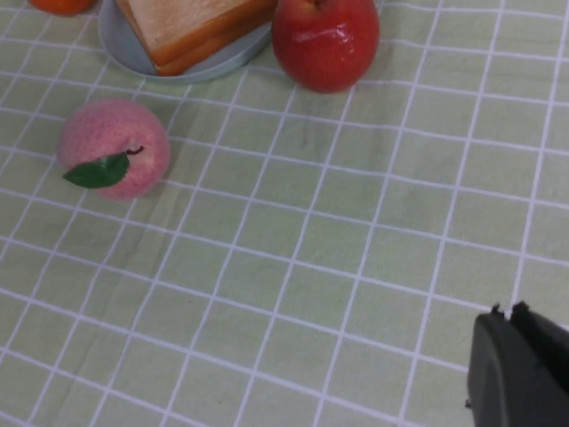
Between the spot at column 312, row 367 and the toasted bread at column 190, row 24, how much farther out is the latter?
Approx. 120 millimetres.
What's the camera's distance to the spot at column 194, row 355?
Approx. 366 millimetres.
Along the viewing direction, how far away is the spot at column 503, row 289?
Approx. 328 millimetres.
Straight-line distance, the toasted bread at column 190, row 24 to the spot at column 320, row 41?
Approx. 140 millimetres.
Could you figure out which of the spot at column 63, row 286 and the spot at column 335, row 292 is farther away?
The spot at column 63, row 286.
